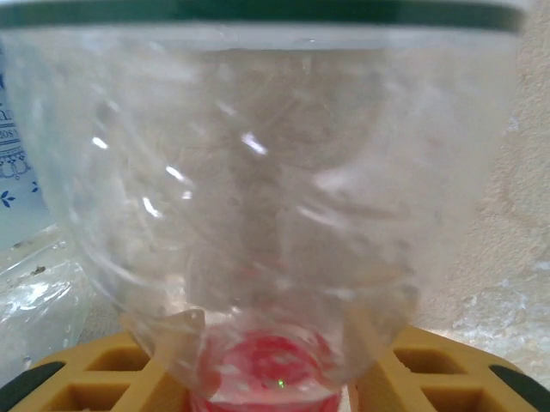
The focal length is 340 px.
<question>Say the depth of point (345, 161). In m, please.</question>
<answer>Somewhere near 0.079 metres.</answer>
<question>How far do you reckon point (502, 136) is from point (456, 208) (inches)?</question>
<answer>Straight line: 0.8 inches.</answer>
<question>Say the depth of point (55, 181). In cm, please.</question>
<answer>The depth is 9.0 centimetres.</answer>
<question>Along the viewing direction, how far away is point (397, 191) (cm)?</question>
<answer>Depth: 8.2 centimetres.</answer>
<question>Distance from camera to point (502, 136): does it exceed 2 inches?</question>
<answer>Yep.</answer>
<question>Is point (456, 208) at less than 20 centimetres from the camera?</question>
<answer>Yep.</answer>
